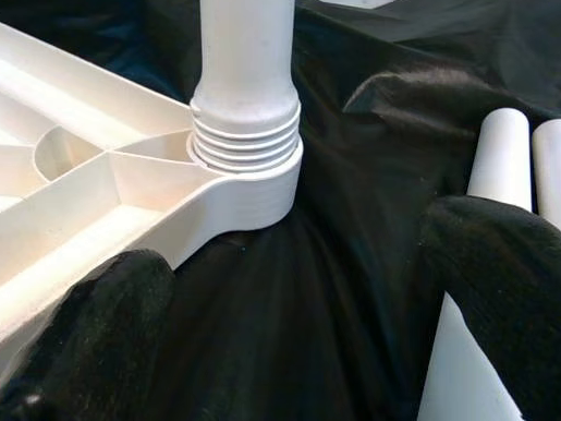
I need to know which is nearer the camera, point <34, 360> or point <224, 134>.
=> point <34, 360>
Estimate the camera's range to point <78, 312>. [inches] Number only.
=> 2.7
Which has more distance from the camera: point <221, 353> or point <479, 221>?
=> point <221, 353>
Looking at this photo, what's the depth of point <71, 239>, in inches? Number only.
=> 7.4
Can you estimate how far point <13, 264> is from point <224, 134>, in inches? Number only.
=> 4.0
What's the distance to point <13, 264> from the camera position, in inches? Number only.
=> 6.8
